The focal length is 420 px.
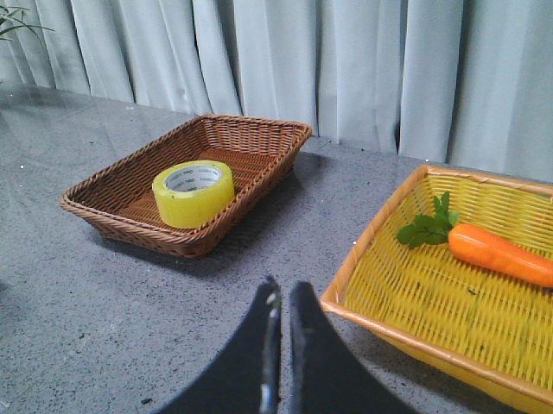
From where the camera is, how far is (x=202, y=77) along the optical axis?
91.5 cm

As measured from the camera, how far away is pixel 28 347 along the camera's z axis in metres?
0.441

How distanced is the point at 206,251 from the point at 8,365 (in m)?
0.232

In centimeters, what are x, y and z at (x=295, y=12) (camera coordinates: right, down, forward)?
(2.7, -31.3, 71.7)

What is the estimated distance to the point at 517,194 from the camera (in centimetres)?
49.6

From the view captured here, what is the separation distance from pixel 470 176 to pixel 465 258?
113 mm

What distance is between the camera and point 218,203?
22.41 inches

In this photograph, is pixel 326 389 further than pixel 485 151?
No

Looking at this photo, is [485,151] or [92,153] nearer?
[485,151]

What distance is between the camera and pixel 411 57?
2.057 ft

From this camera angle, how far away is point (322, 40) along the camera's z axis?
731 millimetres

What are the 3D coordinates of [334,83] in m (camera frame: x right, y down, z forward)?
(0.097, -0.204, 0.750)

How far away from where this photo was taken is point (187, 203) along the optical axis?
1.811 ft

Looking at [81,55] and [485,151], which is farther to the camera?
[81,55]

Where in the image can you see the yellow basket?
(415, 331)

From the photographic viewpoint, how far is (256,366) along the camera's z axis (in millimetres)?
74

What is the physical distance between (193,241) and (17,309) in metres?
0.219

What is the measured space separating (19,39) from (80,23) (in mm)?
360
